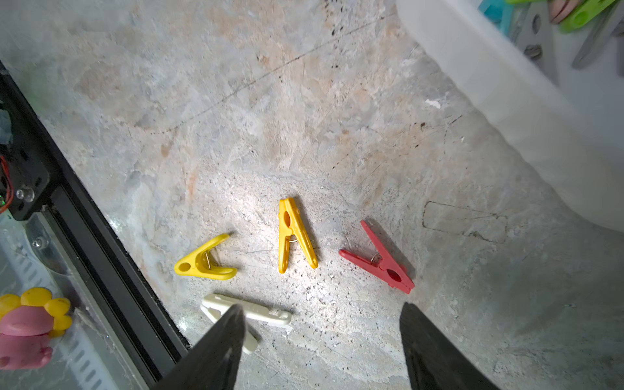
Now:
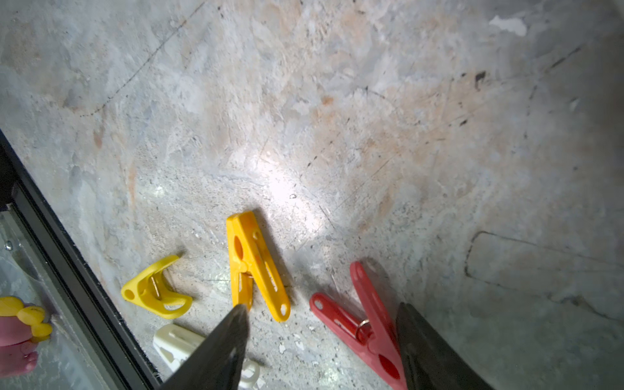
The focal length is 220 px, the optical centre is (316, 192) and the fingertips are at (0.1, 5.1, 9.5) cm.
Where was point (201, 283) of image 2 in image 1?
[245, 255]
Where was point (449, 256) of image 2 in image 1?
[414, 216]
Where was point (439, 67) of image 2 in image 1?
[404, 119]
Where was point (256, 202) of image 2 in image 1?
[296, 192]
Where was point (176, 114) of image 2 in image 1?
[240, 135]
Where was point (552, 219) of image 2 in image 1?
[460, 193]
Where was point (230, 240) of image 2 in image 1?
[281, 214]
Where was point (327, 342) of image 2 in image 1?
[342, 284]
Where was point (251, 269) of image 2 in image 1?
[295, 232]
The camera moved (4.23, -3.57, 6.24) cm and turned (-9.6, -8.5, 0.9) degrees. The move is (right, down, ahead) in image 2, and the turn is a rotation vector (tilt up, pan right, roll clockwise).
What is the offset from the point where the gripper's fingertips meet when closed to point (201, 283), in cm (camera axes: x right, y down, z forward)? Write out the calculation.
In image 1: (245, 255)
Lens distortion: small
With the camera's turn undone = (245, 255) rotated by (9.6, 8.5, -0.9) degrees = (282, 216)
Shift in x = 282 - 201 = 81 px
Pixels from centre = 282 - 316 = -34 px
Depth = (focal length · move right - pixels from centre · move ahead) / shift = (220 · 4.23 - (-34) · 6.24) / 81 = (930.6 - (-212.16)) / 81 = 1142.76 / 81 = 14.1 cm
Right of the camera ≈ -7.4 cm
Down from the camera ≈ 5.4 cm
Offset = (right, down, depth) - fingertips = (-7.4, 5.4, 14.1) - (0.1, 5.1, 9.5) = (-7.5, 0.3, 4.6) cm
Between the fingers? no
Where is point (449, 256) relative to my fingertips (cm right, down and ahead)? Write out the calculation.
In image 1: (414, 216)
Lens distortion: small
With the camera's turn undone = (414, 216) rotated by (9.6, 8.5, -0.9) degrees = (456, 177)
Shift in y = 177 - 256 = -79 px
Pixels from centre = 177 - 192 = -15 px
Depth = (focal length · move down - pixels from centre · move ahead) / shift = (220 · (-3.57) - (-15) · 6.24) / (-79) = (-785.4 - (-93.6)) / (-79) = -691.8 / (-79) = 8.8 cm
Right of the camera = (x - centre x) · depth / focal length = (449 - 316) · 8.8 / 220 = 5.3 cm
Down from the camera = (y - centre y) · depth / focal length = (256 - 192) · 8.8 / 220 = 2.6 cm
Offset = (right, down, depth) - fingertips = (5.3, 2.6, 8.8) - (0.1, 5.1, 9.5) = (5.2, -2.5, -0.7) cm
Between the fingers? no
